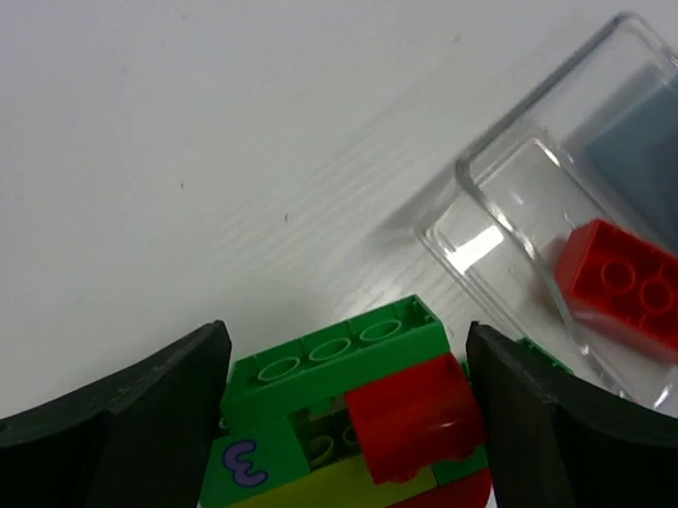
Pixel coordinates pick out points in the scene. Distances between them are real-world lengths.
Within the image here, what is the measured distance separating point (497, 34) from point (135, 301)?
183mm

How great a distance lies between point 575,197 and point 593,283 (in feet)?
0.155

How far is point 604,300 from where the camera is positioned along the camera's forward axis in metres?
0.172

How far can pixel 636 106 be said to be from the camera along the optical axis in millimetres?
170

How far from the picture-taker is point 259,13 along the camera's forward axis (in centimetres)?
21.0

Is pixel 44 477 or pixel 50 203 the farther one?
pixel 50 203

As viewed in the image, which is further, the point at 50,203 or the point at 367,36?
the point at 367,36

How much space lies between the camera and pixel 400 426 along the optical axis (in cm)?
11.3

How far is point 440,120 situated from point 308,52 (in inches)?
2.39

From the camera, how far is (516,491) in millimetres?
100

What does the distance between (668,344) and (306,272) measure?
132 millimetres

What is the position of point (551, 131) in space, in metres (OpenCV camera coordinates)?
(0.089, -0.051, 0.209)

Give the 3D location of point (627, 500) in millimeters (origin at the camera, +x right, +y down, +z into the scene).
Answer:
(34, 30, 57)

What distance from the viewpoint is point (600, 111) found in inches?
8.34

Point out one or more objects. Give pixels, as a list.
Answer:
- clear bin (519,183)

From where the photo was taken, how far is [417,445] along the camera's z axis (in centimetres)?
11.3

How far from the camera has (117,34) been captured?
0.669 feet

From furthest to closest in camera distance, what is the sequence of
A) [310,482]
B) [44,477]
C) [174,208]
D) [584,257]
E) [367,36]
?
[367,36], [174,208], [584,257], [310,482], [44,477]
